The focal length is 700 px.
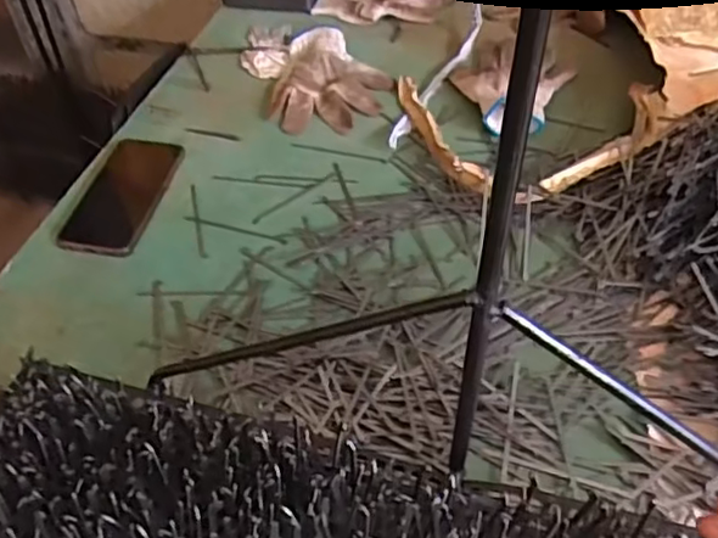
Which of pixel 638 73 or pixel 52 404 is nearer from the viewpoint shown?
pixel 52 404

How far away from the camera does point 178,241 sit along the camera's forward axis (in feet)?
2.26

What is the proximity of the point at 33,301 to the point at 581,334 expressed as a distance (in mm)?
491

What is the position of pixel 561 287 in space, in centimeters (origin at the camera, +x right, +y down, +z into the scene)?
(18.4, 1.7, 64.1)

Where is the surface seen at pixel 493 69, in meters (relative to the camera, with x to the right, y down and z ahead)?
(0.163, -0.241, 0.852)

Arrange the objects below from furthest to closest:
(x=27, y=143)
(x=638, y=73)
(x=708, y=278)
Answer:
(x=27, y=143) → (x=638, y=73) → (x=708, y=278)

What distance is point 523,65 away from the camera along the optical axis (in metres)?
0.24

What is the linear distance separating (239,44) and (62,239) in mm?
393

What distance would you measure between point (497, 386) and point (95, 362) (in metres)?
0.33

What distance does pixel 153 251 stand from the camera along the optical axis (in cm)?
68.4

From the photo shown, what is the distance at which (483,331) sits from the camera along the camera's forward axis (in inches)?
13.44

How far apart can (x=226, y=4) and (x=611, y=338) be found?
72.9 cm

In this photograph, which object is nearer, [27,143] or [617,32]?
[617,32]

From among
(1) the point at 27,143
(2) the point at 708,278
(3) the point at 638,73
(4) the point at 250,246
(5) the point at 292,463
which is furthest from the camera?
(1) the point at 27,143

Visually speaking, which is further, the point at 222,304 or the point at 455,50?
the point at 455,50

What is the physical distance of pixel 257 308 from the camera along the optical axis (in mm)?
625

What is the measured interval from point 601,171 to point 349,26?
41.2 cm

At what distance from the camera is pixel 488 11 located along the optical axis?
98.8cm

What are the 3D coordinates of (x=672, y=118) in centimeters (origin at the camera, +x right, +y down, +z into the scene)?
(32.9, -15.8, 73.8)

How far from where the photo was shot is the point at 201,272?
66.3cm

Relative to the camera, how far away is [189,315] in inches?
24.74

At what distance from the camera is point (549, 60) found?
889 millimetres

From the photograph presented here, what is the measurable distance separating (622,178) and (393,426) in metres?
0.36
